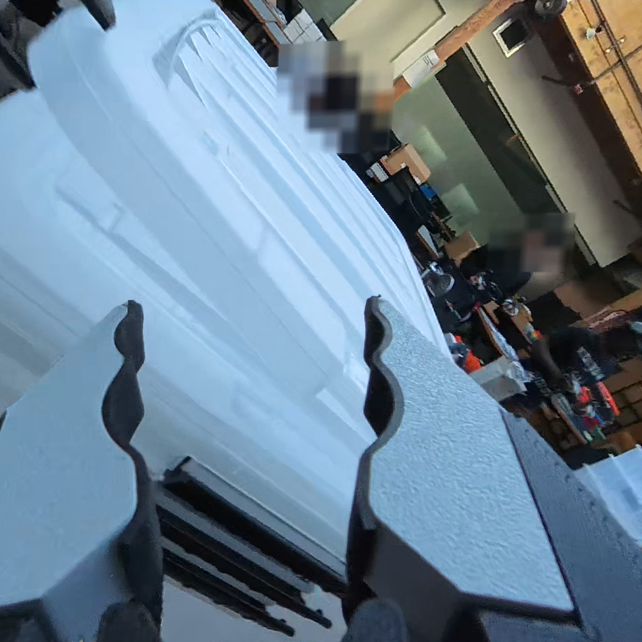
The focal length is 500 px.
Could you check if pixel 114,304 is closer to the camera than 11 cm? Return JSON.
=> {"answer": false}
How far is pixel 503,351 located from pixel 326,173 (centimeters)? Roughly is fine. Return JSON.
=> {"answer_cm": 459}
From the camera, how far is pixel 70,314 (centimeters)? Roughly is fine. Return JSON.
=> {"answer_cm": 15}
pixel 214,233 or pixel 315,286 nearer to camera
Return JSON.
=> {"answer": "pixel 214,233"}
